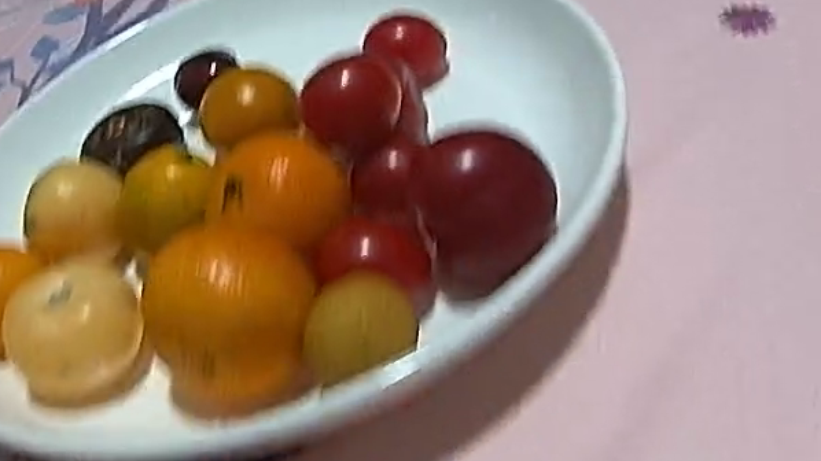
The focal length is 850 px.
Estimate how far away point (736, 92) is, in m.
0.28
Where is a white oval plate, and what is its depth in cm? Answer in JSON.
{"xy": [532, 63], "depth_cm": 28.6}
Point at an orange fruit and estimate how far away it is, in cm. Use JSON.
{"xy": [272, 181], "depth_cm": 23.2}
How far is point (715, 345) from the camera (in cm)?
21.0
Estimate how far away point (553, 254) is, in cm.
19.9
